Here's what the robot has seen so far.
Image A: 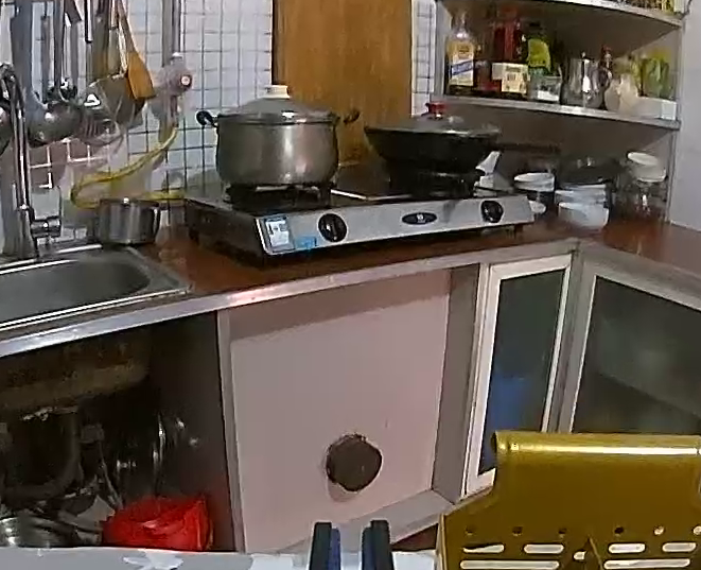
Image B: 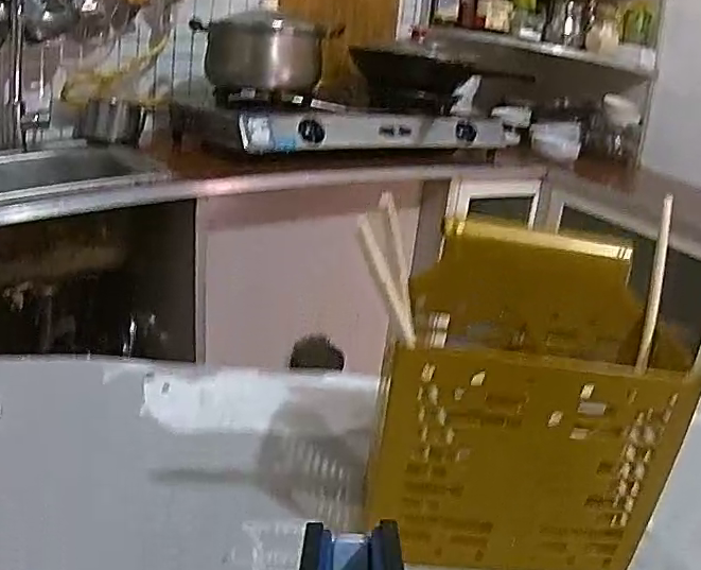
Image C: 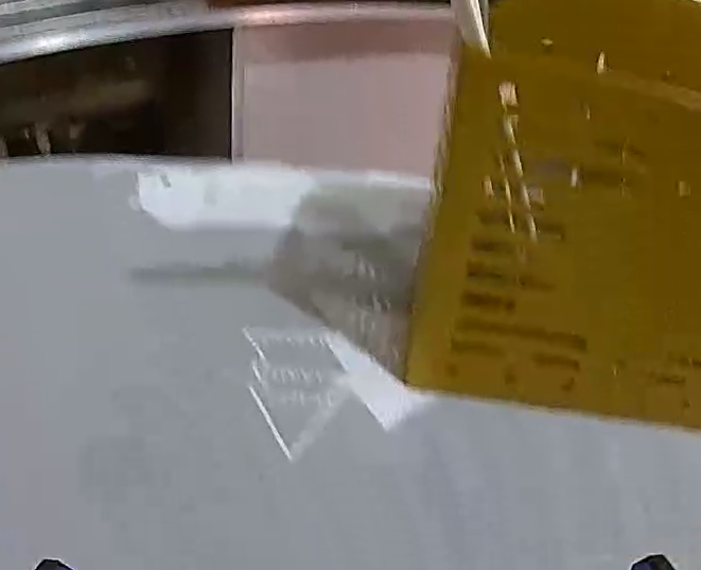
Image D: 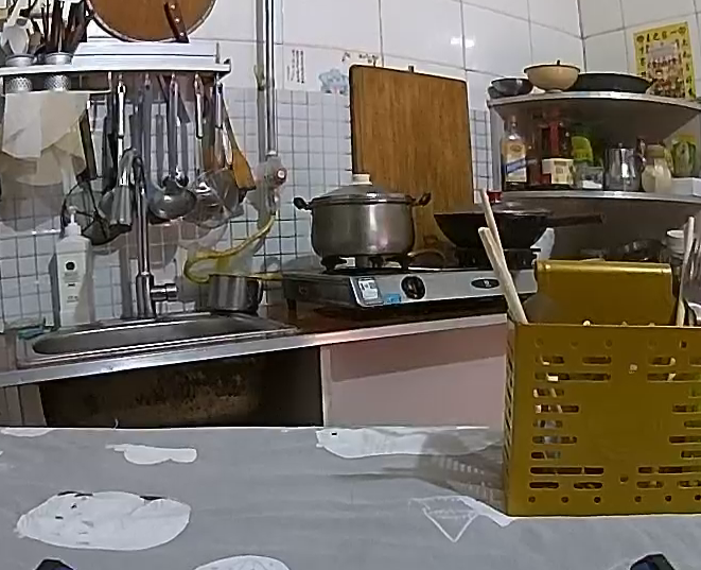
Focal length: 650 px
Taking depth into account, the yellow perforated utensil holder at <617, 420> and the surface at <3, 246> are 1.5m apart.
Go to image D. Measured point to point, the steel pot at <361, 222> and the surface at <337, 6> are 0.8m apart.
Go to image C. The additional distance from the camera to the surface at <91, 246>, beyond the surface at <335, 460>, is 0.1m.
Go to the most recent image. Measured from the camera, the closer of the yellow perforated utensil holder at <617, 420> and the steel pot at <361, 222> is the yellow perforated utensil holder.
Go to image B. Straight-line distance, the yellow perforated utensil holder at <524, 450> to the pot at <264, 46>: 1.1m.
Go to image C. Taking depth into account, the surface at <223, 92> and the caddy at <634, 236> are 0.9m apart.
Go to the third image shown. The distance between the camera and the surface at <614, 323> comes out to 0.2m.
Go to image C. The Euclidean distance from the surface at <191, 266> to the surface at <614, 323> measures 0.2m.
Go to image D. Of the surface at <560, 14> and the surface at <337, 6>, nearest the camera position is the surface at <337, 6>.
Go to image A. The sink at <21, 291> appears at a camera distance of 1.0m.
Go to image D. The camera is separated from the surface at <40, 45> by 1.4m.
